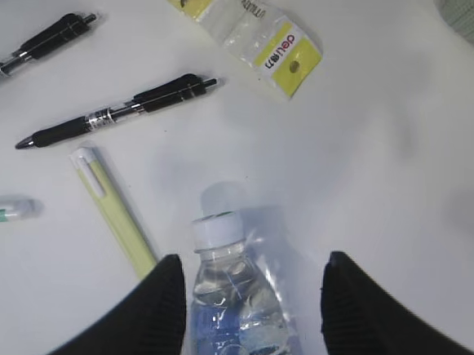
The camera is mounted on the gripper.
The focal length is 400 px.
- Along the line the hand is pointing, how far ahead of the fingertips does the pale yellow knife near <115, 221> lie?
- 14.1 cm
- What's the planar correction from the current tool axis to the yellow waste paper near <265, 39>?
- 1.3 cm to the right, 4.9 cm up
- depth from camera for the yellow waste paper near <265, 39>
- 25.6 cm
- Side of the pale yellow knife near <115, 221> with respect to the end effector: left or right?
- left
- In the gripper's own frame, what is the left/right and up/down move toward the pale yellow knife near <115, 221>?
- 9.0 cm to the left, 6.6 cm down
